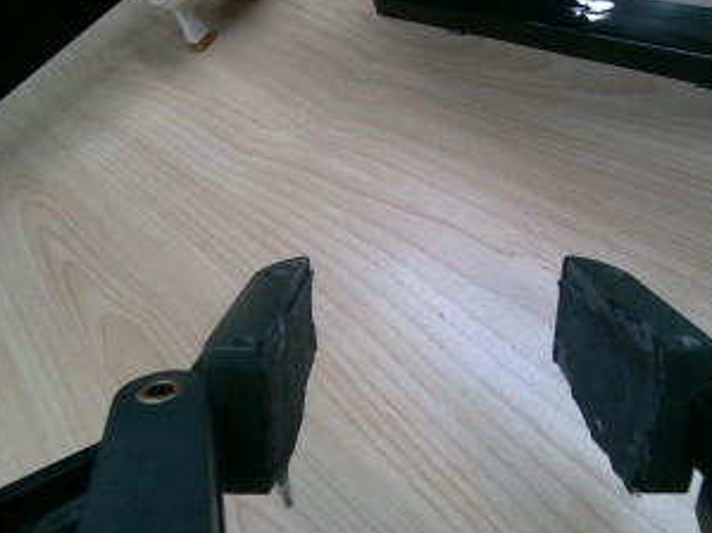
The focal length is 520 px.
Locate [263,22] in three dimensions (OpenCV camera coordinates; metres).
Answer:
(-0.063, -0.167, 0.359)

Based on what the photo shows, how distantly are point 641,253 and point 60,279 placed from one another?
11.17 inches

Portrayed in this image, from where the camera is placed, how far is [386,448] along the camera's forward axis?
168 millimetres

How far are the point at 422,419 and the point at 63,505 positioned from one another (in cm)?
12.0

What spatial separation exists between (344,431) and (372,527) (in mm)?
32

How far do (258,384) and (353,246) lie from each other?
0.502 feet

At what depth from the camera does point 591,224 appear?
0.591 feet

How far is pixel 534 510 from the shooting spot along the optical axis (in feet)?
0.464

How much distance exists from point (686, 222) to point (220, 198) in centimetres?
21.2

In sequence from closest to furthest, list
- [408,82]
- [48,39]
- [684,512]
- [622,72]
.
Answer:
[684,512], [622,72], [408,82], [48,39]

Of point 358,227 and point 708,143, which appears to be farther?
point 358,227

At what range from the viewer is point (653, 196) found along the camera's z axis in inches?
6.92

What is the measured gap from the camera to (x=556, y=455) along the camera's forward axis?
0.146 m

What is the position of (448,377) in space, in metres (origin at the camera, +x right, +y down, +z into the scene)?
(0.031, 0.037, 0.172)

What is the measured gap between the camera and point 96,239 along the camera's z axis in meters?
0.299

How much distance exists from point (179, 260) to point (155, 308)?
26 millimetres

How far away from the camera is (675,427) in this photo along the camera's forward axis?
67mm

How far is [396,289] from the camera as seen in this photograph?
0.199 meters

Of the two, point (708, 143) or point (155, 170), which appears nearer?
point (708, 143)

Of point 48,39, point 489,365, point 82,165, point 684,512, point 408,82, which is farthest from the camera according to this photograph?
point 48,39

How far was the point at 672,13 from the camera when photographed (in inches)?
7.98

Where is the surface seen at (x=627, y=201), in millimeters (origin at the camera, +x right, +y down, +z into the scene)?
(98, -24, 179)

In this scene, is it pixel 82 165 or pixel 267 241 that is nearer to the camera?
pixel 267 241
